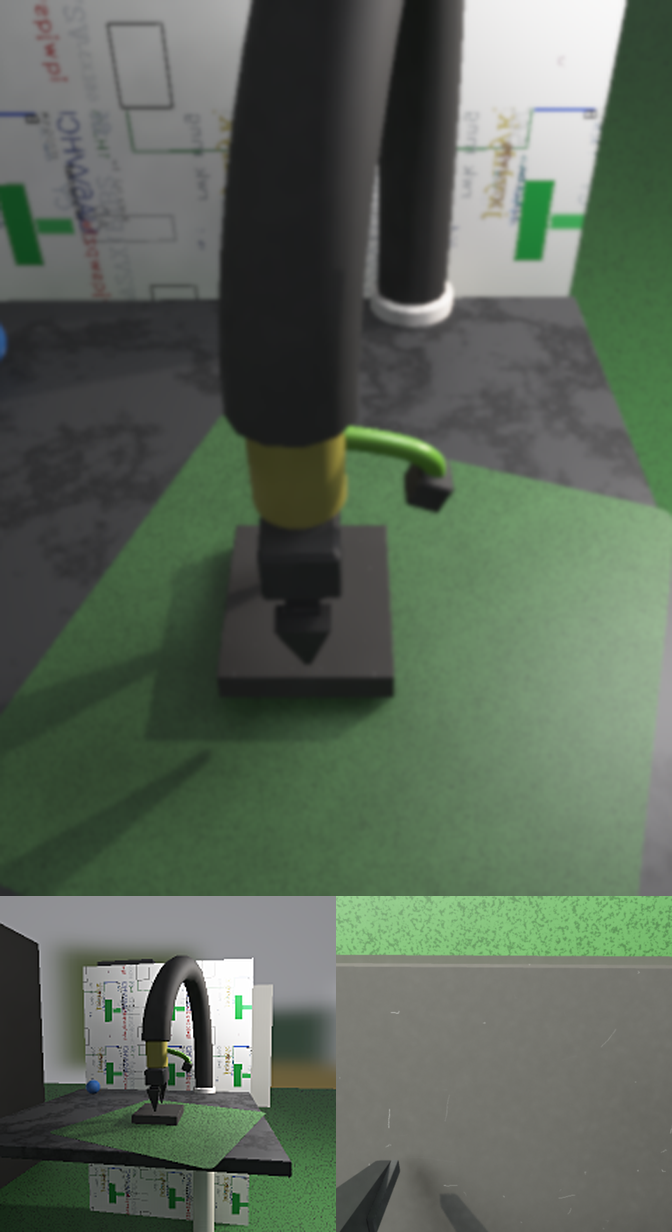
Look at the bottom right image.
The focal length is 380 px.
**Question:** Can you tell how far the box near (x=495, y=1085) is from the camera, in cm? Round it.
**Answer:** Depth: 12 cm.

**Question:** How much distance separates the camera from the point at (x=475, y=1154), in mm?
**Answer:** It's roughly 129 mm from the lens.

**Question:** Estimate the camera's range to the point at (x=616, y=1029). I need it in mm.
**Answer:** Looks like 112 mm.

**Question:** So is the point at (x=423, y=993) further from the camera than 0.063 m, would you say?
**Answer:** Yep

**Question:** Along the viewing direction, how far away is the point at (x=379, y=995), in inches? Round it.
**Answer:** Looks like 4 in.

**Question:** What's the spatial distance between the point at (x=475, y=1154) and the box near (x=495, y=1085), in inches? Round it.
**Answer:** About 1 in apart.

